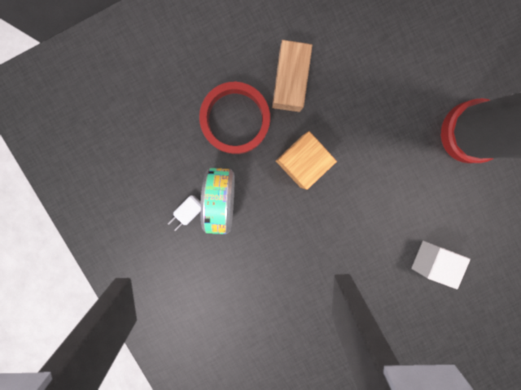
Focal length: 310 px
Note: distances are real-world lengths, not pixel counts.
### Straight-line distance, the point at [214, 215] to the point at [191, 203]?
about 7.5 cm

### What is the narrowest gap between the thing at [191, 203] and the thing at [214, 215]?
about 0.7 cm

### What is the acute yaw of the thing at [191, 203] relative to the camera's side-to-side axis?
about 45 degrees

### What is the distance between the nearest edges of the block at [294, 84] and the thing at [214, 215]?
about 10.4 cm

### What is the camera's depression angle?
about 85 degrees

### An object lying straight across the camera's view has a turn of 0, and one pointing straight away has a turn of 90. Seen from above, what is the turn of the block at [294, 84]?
about 83 degrees

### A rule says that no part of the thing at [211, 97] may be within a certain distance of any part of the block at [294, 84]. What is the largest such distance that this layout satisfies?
about 0.8 cm

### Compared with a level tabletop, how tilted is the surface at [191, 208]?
about 0 degrees

